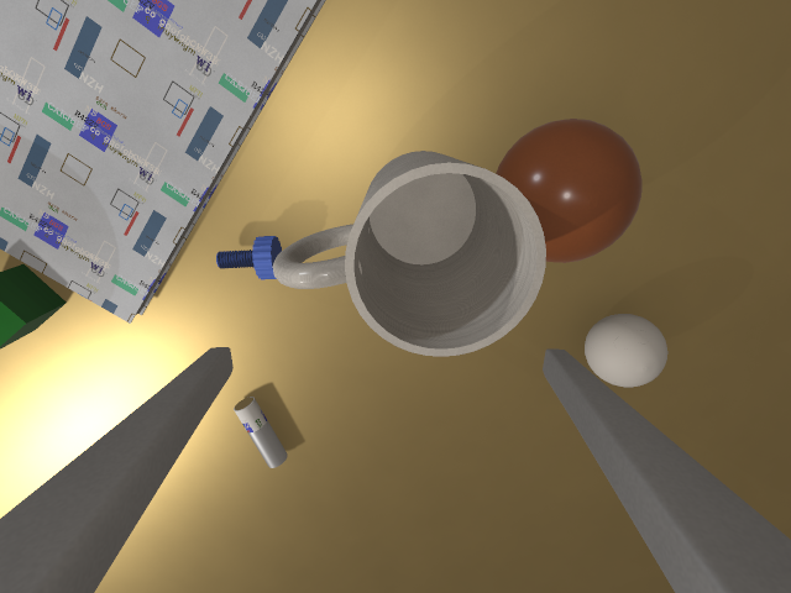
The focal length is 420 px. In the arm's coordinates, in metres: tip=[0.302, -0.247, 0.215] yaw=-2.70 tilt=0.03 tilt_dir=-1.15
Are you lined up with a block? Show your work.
Block: at (24, 303)
Going straight down, the gripper lands at: (389, 238)
Gap right in the image ≈ -0.201 m
Gap up in the image ≈ -0.035 m
Image right, in the arm's axes = (cos(yaw), sin(yaw)) = (cos(-2.70), sin(-2.70)) = (-0.904, -0.427)
Image up, in the arm's axes = (-sin(yaw), cos(yaw)) = (0.427, -0.904)
Move = gap right * image right + gap up * image up = -0.201 * (-0.904, -0.427) + (-0.035) * (0.427, -0.904) = (0.167, 0.117) m
New position = tip + move = (0.302, -0.247) + (0.167, 0.117) = (0.469, -0.130) m
Distance to move = sqrt(0.167^2 + 0.117^2) = 0.204 m
Lined up (within 0.02 m)? 0.204 >= 0.02, so no
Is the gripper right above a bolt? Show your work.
Bolt: at (256, 257)
Going straight down, the gripper lands at: (389, 238)
Gap right in the image ≈ -0.071 m
Gap up in the image ≈ -0.007 m
Image right, in the arm's axes = (cos(yaw), sin(yaw)) = (cos(-2.70), sin(-2.70)) = (-0.904, -0.427)
Image up, in the arm's axes = (-sin(yaw), cos(yaw)) = (0.427, -0.904)
Move = gap right * image right + gap up * image up = -0.071 * (-0.904, -0.427) + (-0.007) * (0.427, -0.904) = (0.061, 0.037) m
New position = tip + move = (0.302, -0.247) + (0.061, 0.037) = (0.363, -0.210) m
Distance to move = sqrt(0.061^2 + 0.037^2) = 0.071 m
Lined up (within 0.02 m)? 0.071 >= 0.02, so no
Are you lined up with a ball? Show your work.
Ball: at (576, 184)
Going straight down, the gripper lands at: (389, 238)
Gap right in the image ≈ 0.076 m
Gap up in the image ≈ 0.037 m
Image right, in the arm's axes = (cos(yaw), sin(yaw)) = (cos(-2.70), sin(-2.70)) = (-0.904, -0.427)
Image up, in the arm's axes = (-sin(yaw), cos(yaw)) = (0.427, -0.904)
Move = gap right * image right + gap up * image up = 0.076 * (-0.904, -0.427) + 0.037 * (0.427, -0.904) = (-0.053, -0.066) m
New position = tip + move = (0.302, -0.247) + (-0.053, -0.066) = (0.249, -0.313) m
Distance to move = sqrt((-0.053)^2 + (-0.066)^2) = 0.085 m
Lined up (within 0.02 m)? 0.085 >= 0.02, so no
